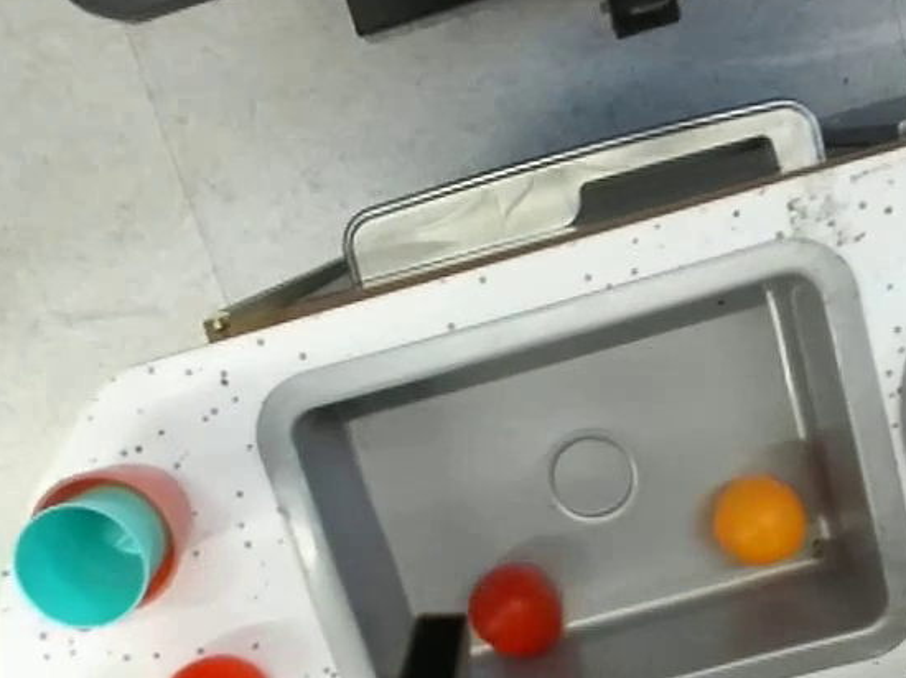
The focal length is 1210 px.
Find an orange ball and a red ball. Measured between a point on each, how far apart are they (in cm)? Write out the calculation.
Orange ball: at (760, 522), depth ≈ 54.4 cm
Red ball: at (516, 609), depth ≈ 55.9 cm
Gap across the image ≈ 11.8 cm
Depth gap = 55.9 - 54.4 = 1.5 cm
Straight-line distance = √(gap across the image² + depth gap²) = √(11.8² + 1.5²) = 11.9 cm
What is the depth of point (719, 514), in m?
0.557
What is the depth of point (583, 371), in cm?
56.1
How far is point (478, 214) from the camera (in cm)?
59.9
